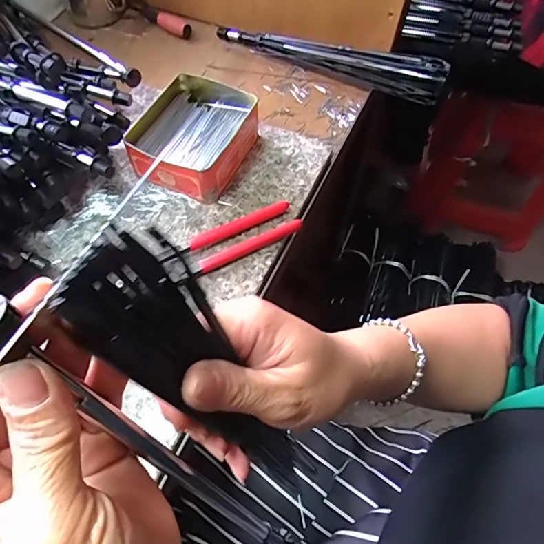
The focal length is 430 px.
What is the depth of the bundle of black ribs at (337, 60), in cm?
54.1
